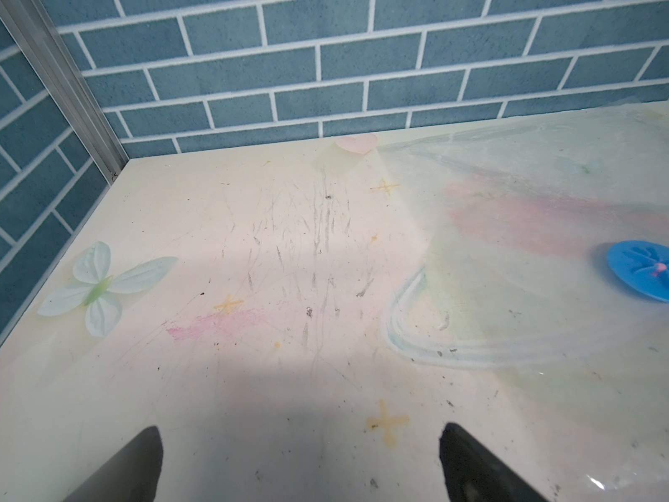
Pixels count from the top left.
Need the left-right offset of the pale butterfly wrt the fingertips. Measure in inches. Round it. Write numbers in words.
left: seven inches
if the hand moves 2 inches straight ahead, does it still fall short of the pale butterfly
yes
